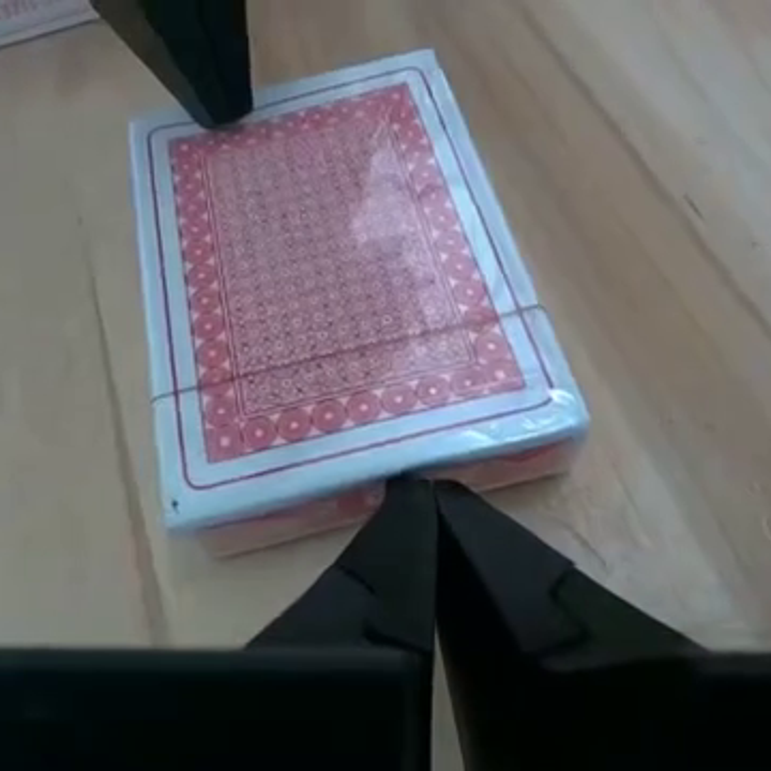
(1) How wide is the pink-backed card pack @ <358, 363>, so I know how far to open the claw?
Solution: ~6.4 cm
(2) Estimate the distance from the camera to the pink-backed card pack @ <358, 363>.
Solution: ~11.3 cm
